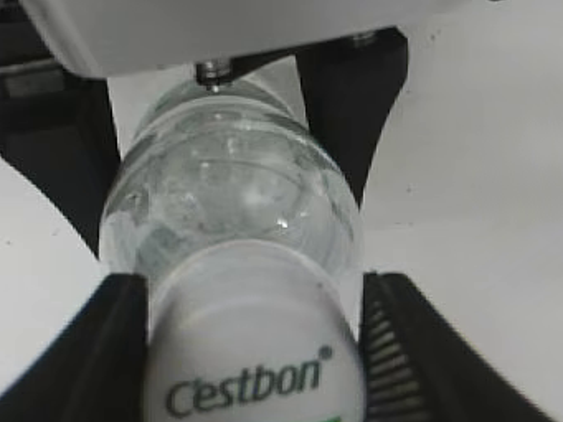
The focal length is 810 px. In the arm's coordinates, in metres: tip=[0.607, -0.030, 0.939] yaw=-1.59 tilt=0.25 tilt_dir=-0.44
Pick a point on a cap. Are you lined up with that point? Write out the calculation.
Cap: at (248, 396)
Spot straight below the gripper: (257, 335)
Error right in the image ≈ -0.003 m
Error up in the image ≈ 0.001 m
Image right, in the arm's axes = (cos(yaw), sin(yaw)) = (cos(-1.59), sin(-1.59)) = (-0.019, -1.000)
Image up, in the arm's axes = (-sin(yaw), cos(yaw)) = (1.000, -0.019)
Move = error right × image right + error up × image up = -0.003 × (-0.019, -1.000) + 0.001 × (1.000, -0.019) = (0.001, 0.003) m
Target = tip + move = (0.607, -0.030) + (0.001, 0.003) = (0.608, -0.027) m
Length of the move = √(0.001² + 0.003²) = 0.003 m
Lined up (within 0.02 m)? 0.003 < 0.02, so yes
